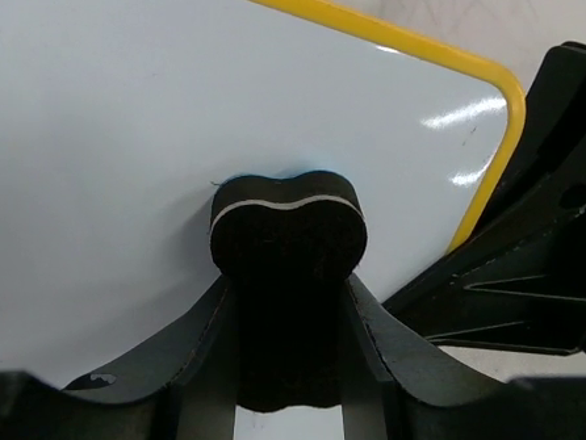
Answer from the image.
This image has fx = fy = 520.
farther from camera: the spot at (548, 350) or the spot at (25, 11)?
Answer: The spot at (548, 350).
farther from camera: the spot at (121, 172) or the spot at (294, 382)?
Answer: The spot at (294, 382).
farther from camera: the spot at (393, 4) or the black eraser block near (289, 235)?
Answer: The spot at (393, 4).
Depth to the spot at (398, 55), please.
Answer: Roughly 0.135 m.
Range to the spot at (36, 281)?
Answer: Roughly 0.126 m.
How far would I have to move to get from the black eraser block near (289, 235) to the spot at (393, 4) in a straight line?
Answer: Roughly 0.260 m.
